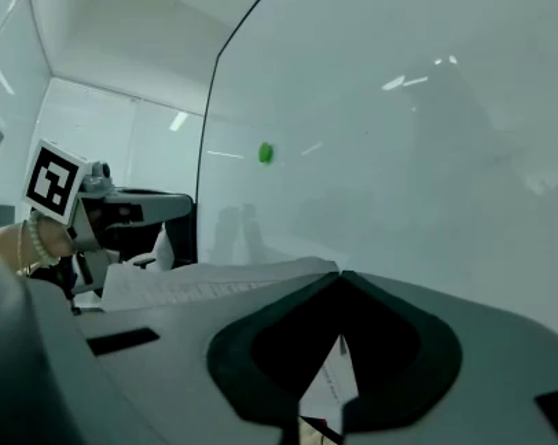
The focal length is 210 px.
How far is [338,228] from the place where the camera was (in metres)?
0.18

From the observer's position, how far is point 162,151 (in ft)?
7.98

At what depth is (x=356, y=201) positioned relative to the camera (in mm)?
166

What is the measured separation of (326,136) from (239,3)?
3.28m

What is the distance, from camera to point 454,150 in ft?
0.31

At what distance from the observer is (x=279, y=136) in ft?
0.89

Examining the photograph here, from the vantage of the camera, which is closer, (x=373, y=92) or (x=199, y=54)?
(x=373, y=92)

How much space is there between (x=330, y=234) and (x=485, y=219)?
0.13 m

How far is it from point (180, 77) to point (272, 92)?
293.3cm

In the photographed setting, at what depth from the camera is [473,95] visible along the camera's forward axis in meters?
0.07

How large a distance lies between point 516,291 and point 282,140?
279 millimetres

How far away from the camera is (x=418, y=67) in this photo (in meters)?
0.10

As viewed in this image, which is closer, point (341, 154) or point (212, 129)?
point (341, 154)

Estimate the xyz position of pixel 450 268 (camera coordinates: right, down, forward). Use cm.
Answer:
(10.3, 3.5, 10.4)

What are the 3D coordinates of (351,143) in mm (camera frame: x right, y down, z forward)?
(62, -70, 167)

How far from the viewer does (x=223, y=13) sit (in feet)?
6.80

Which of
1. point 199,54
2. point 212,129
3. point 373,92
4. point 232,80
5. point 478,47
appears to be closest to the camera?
point 478,47

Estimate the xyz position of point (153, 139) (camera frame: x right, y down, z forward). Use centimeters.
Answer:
(-156.8, -90.3, 234.1)

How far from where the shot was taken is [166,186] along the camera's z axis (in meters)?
2.51

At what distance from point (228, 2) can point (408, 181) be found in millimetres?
3406

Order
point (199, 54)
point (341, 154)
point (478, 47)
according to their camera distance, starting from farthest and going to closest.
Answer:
point (199, 54)
point (341, 154)
point (478, 47)

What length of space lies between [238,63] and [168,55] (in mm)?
2764

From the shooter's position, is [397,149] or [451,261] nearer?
[451,261]
